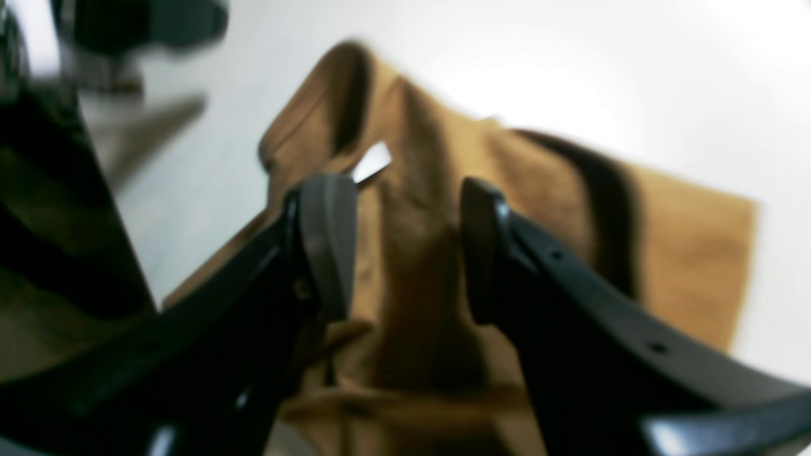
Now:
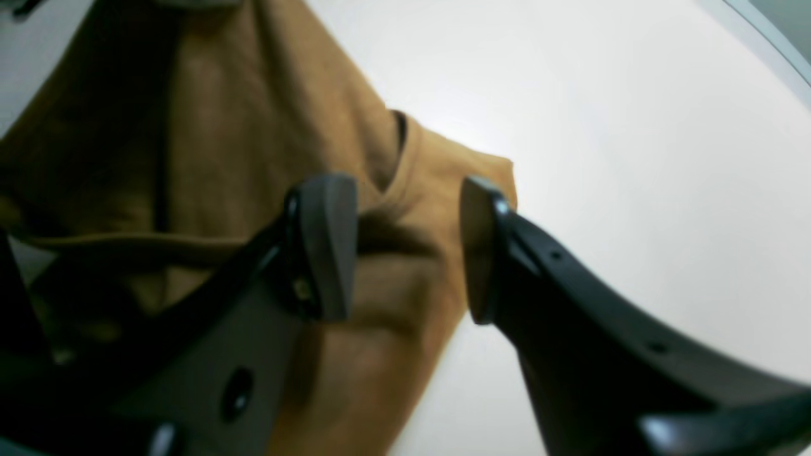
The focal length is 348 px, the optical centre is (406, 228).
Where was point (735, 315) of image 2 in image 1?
out of view
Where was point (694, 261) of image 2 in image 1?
out of view
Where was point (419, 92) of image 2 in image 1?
[565, 89]
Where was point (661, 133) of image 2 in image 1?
out of view
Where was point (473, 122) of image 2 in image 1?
[633, 127]
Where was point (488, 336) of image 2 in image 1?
hidden
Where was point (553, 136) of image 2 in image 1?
[735, 146]
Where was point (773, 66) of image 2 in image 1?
out of view
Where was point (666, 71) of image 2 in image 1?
out of view
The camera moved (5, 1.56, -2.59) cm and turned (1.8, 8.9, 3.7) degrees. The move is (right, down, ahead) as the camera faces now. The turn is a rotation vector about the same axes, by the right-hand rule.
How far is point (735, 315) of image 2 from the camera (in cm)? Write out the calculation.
Same point in image 1: out of view, so can't triangulate
Depth ≈ 22.6 cm
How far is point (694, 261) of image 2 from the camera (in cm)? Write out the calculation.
Same point in image 1: out of view, so can't triangulate
Depth ≈ 23.8 cm
